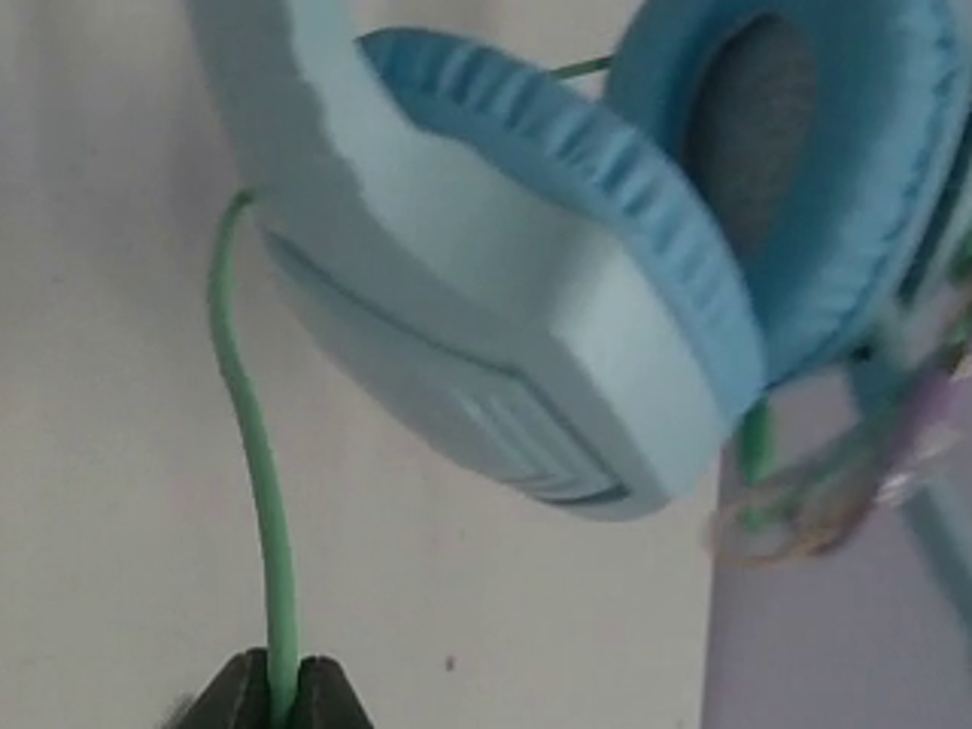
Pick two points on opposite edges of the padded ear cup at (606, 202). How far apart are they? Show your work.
Actual size ≈ 8.8 cm
Edge pixels: (426, 31), (760, 349)
Apparent size = sqrt((760 - 426)^2 + (349 - 31)^2) = 461 px
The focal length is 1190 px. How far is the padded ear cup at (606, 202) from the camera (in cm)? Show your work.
Distance from the camera = focal length * actual size / apparent size = 1190 * 8.8 / 461 = 22.7 cm
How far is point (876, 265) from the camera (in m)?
0.249
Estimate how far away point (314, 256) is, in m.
0.210
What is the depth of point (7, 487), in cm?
35.2
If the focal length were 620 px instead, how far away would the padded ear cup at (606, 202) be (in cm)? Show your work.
Distance from the camera = focal length * actual size / apparent size = 620 * 8.8 / 461 = 11.8 cm
